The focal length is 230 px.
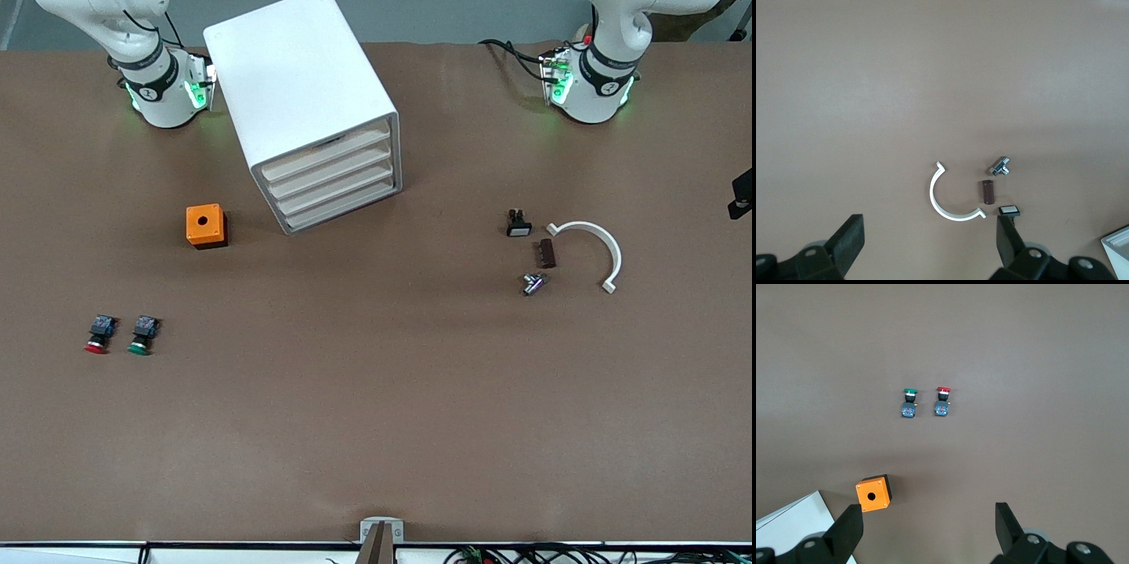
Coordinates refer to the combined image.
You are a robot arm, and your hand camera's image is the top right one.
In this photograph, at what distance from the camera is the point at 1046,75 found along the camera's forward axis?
59.1 cm

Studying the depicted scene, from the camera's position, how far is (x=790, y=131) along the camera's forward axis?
0.60 metres

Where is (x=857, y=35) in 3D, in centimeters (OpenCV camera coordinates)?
(-22.1, -27.1, 56.8)

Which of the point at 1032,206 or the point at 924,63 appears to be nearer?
the point at 924,63

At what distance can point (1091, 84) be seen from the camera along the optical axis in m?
0.60

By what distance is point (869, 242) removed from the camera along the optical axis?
2.098ft

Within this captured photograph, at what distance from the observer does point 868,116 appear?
0.59 metres

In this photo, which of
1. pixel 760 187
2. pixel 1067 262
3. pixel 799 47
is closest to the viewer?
pixel 799 47

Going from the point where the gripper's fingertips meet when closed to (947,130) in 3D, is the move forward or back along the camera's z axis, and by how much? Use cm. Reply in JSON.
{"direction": "forward", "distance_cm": 44.0}

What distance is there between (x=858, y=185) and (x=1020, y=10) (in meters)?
0.62

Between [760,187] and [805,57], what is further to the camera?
[760,187]

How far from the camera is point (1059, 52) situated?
0.58 metres

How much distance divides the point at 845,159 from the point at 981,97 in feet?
1.32

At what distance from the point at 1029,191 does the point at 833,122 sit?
0.56 m

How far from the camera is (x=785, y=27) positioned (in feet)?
1.84

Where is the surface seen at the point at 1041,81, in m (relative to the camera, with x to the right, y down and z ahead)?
(0.256, -0.161, 0.593)

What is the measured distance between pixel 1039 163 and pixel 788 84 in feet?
2.29

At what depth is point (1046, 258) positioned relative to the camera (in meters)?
0.10

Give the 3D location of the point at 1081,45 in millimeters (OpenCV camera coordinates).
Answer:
(356, -254, 583)

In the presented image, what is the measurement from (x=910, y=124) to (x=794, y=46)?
0.35 m

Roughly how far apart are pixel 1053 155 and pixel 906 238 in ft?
1.54

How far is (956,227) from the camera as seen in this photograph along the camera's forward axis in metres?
0.64

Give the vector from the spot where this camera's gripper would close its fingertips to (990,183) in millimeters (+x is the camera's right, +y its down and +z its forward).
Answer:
(134, 49, 441)

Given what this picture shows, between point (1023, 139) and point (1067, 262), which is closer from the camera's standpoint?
point (1023, 139)

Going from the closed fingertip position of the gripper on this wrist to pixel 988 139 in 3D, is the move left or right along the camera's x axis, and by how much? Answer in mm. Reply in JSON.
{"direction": "right", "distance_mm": 130}

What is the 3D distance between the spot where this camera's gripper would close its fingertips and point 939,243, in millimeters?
532

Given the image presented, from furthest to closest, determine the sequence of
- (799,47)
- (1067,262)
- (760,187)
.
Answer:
(1067,262) > (760,187) > (799,47)
